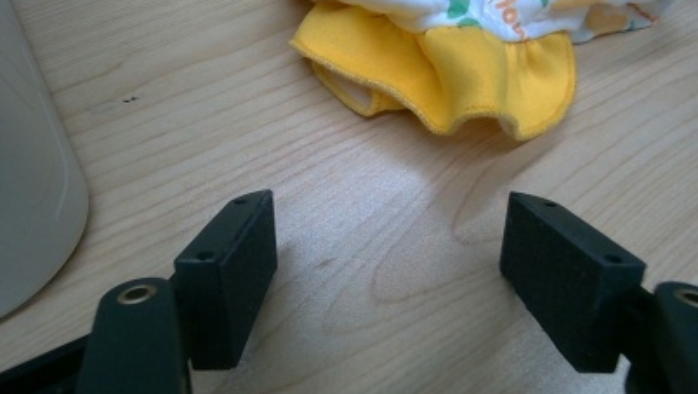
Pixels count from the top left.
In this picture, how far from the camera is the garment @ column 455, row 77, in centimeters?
10.7 cm.
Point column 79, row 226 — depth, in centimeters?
10.7 cm.
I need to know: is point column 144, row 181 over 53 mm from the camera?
Yes.
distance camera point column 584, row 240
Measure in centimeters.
6.8 cm.
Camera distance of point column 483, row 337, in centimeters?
9.6 cm.
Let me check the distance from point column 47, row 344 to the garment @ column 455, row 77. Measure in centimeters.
12.9 cm.
